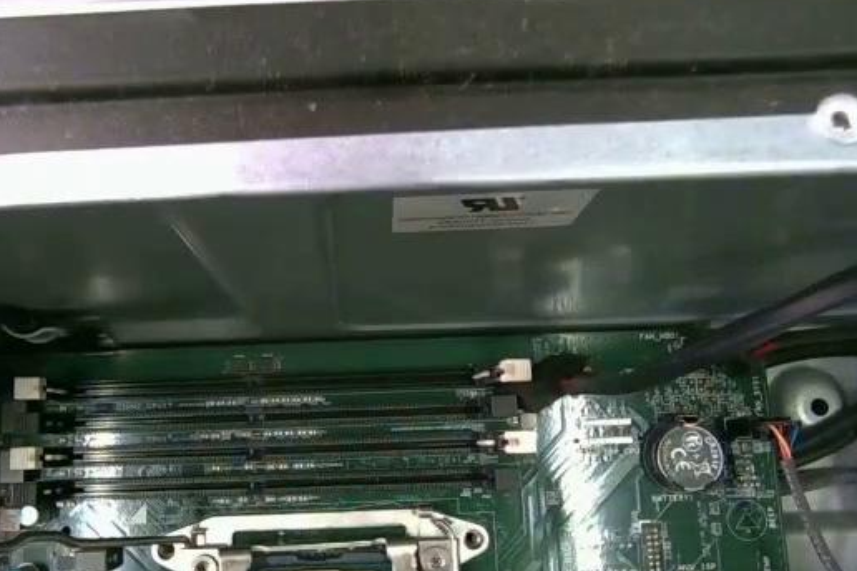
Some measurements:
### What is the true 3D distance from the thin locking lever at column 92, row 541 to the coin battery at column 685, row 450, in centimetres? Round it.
18

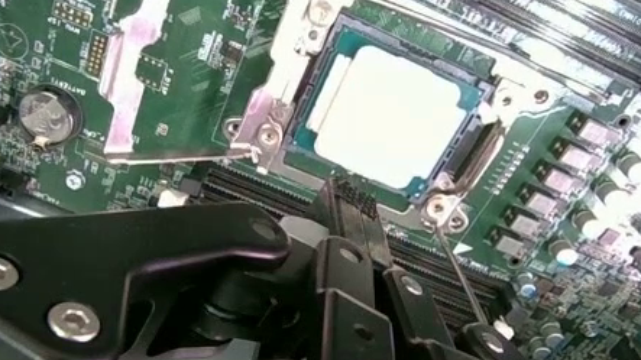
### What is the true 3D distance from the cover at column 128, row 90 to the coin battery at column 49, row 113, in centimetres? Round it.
7

